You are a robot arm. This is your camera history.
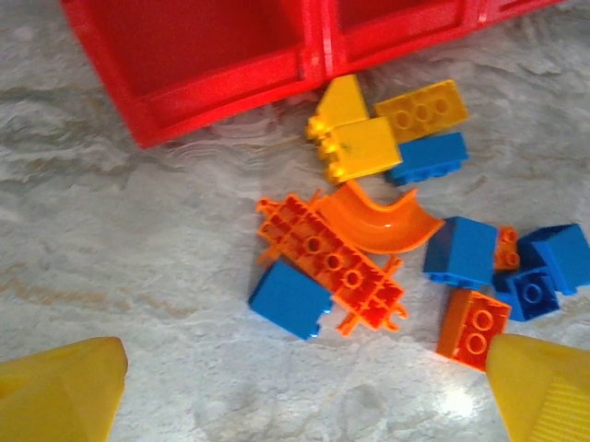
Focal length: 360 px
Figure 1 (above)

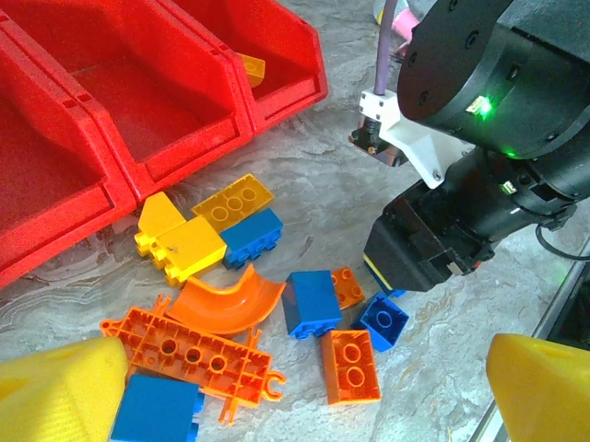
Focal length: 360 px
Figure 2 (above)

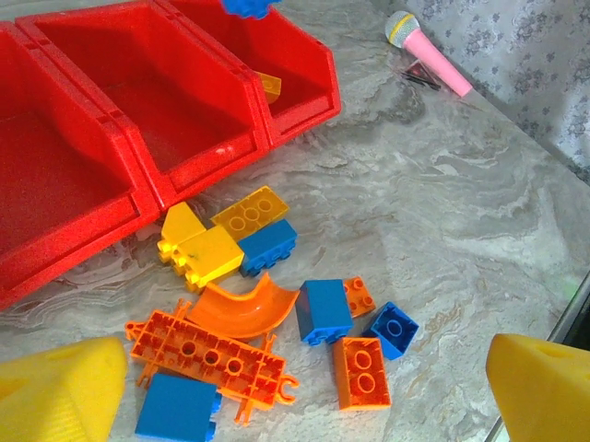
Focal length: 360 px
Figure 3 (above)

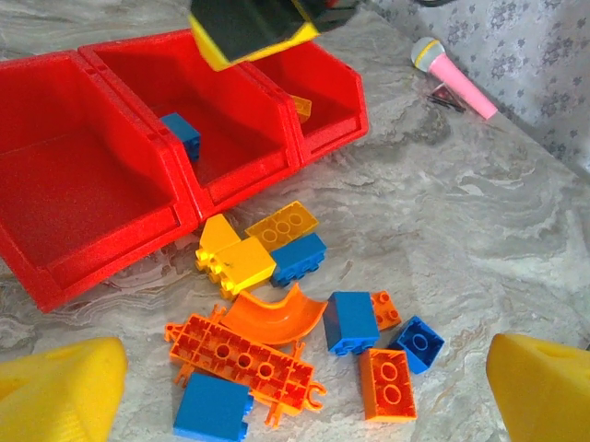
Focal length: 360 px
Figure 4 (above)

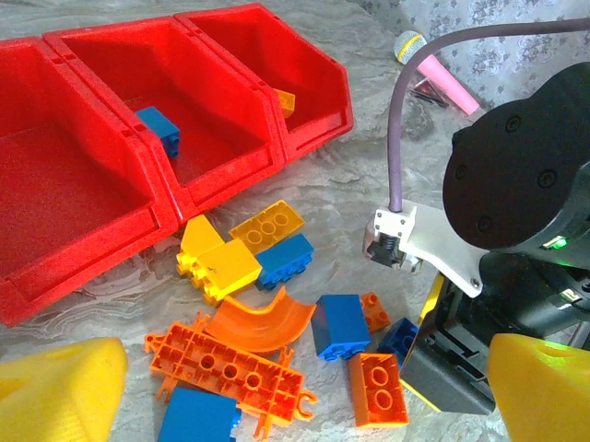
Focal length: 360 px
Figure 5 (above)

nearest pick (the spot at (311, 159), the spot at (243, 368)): spot at (243, 368)
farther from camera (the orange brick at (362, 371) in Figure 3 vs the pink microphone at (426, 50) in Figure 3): pink microphone
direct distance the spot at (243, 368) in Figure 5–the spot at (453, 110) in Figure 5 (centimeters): 53.0
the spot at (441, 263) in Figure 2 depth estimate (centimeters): 24.1
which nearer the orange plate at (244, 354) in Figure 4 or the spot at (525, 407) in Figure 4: spot at (525, 407) in Figure 4
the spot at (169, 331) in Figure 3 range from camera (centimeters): 23.5
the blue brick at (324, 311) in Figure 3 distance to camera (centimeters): 26.7
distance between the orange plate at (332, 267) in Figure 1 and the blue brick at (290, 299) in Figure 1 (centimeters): 3.7
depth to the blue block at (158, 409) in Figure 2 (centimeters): 19.5
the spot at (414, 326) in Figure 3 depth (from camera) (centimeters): 29.3
